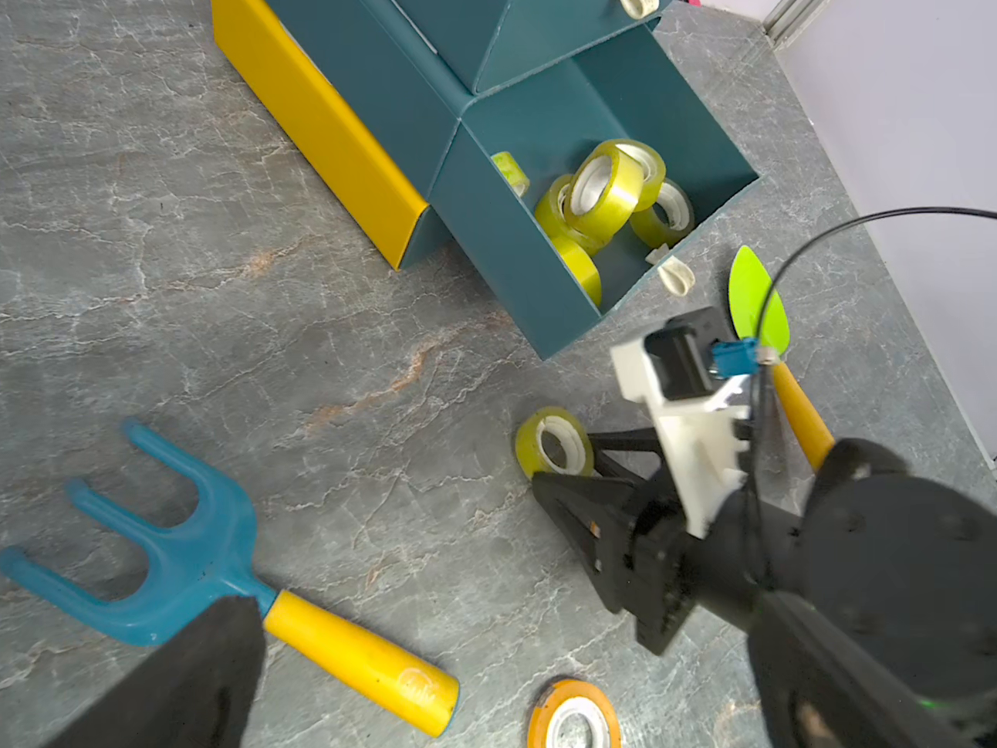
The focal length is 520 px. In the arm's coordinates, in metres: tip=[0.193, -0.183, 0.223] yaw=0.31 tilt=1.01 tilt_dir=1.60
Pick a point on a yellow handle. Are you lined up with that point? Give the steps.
Yellow handle: pixel (361, 661)
Where the gripper would land if lowered straight down: (335, 621)
Offset right in the picture ≈ 0.013 m
Offset up in the picture ≈ -0.017 m
Picture right, in the arm's axes = (cos(yaw), sin(yaw)) = (cos(0.31), sin(0.31)) = (0.952, 0.305)
Picture up, in the arm's axes = (-sin(yaw), cos(yaw)) = (-0.305, 0.952)
Move = offset right * picture right + offset up * picture up = 0.013 * (0.952, 0.305) + (-0.017) * (-0.305, 0.952) = (0.018, -0.012) m
New position = tip + move = (0.193, -0.183) + (0.018, -0.012) = (0.211, -0.195) m
Length of the move = sqrt(0.018^2 + (-0.012)^2) = 0.022 m
Lined up (within 0.02 m)? 0.022 >= 0.02, so no
